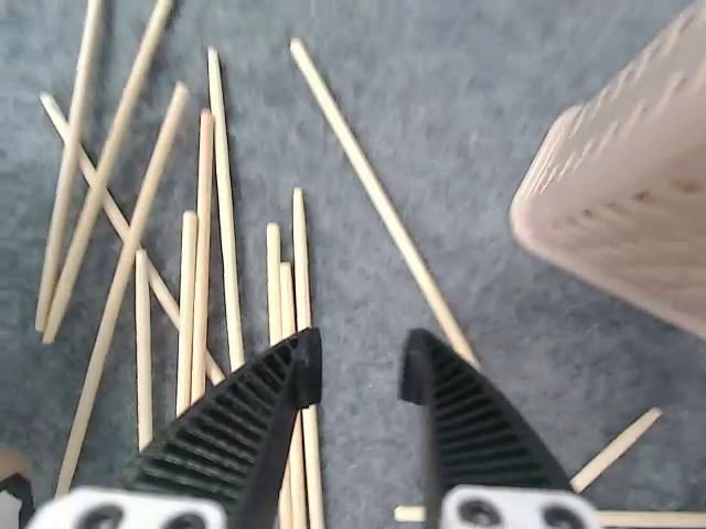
the surface at (375, 47) camera depth ... 232 mm.
the surface at (375, 47) → the surface at (172, 464) length ... 203 mm.
camera range to the surface at (106, 346) ... 218 mm.
the surface at (172, 464) distance from viewpoint ... 85 mm.
the surface at (541, 413) camera depth ... 214 mm.
